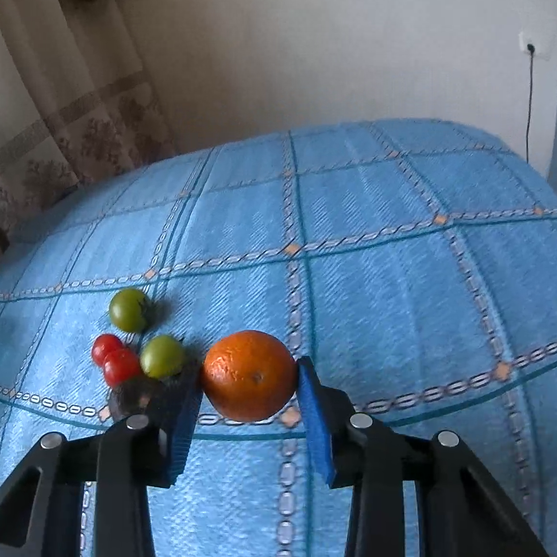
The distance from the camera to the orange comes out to 106 mm.
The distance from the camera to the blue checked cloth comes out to 180 mm.
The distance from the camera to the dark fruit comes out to 154 mm.
